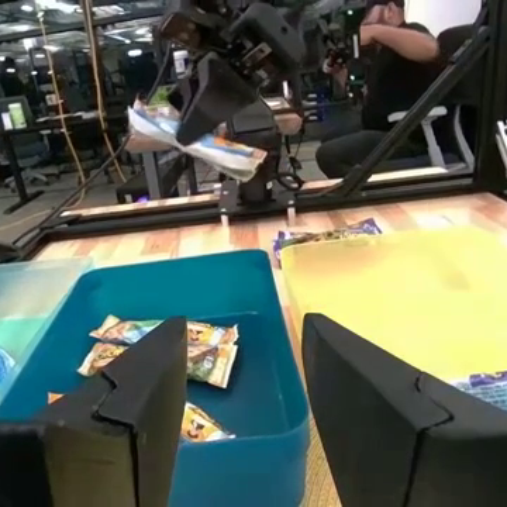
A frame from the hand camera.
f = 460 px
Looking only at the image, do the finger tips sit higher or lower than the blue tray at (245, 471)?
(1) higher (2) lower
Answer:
(1)
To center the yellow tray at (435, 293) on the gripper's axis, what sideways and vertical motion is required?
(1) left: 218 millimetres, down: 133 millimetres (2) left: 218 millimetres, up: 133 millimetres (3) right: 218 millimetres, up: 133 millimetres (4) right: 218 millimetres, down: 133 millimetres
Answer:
(4)
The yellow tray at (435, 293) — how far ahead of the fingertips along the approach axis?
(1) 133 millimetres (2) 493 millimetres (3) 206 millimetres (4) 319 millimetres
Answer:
(4)
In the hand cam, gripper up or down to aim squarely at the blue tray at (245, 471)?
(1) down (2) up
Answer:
(1)
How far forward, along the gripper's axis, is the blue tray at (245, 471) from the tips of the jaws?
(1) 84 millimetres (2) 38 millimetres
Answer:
(1)
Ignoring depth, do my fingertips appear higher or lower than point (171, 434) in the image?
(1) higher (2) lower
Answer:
(1)
